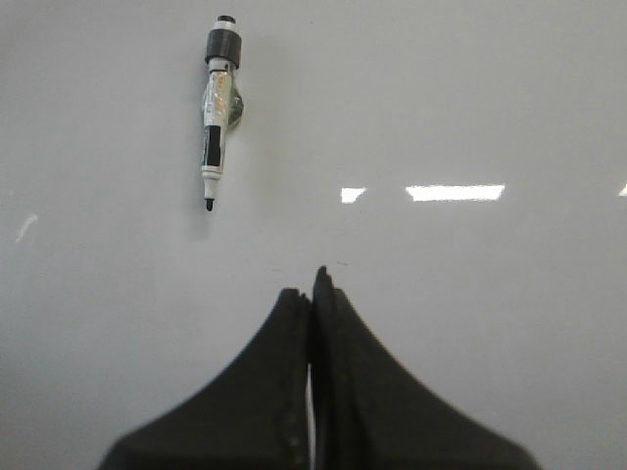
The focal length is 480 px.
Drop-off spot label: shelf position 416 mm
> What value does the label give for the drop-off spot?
The label gives 416 mm.
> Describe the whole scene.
A white and black marker with a dark tip is in the upper left, against a plain, shiny pale grey surface. Bright white reflections show on the surface to the right of it. A dark, blurry gripper comes up from the bottom edge toward the middle.
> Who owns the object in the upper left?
I can't tell who owns it from the photo.
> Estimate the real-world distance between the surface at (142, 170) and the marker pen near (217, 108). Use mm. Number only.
75
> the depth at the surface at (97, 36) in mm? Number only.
357
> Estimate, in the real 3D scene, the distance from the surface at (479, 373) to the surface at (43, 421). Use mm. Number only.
315
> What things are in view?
I can see a white and black marker, a shiny pale grey surface with bright reflections, and a dark gripper.
